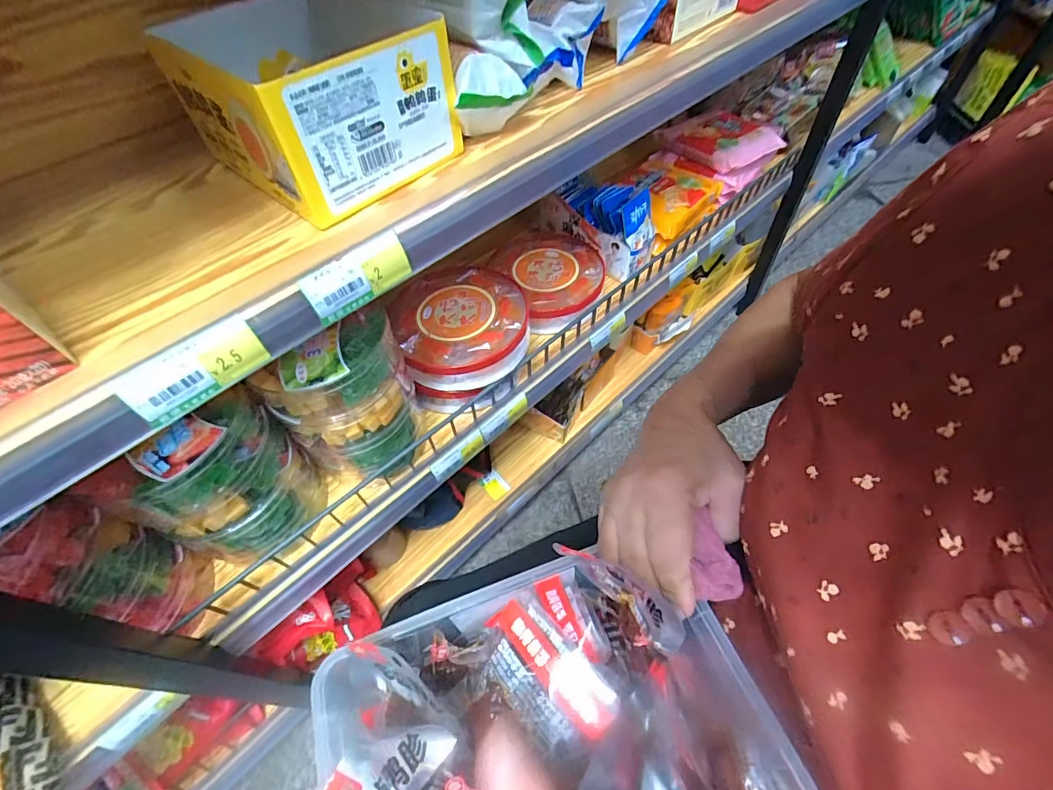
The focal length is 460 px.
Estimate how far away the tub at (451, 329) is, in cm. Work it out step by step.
Edges: (392, 329), (529, 329)
Physical size ≈ 18.0 cm
Size in the image = 529 - 392 = 137 px
Distance = focal length * physical size / size in the image = 460 * 18.0 / 137 = 60.4 cm
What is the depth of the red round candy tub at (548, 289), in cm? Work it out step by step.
Edges: (519, 235), (574, 319)
Physical size ≈ 15.6 cm
Size in the image = sqrt((574 - 519)^2 + (319 - 235)^2) = 100 px
Distance = focal length * physical size / size in the image = 460 * 15.6 / 100 = 71.8 cm
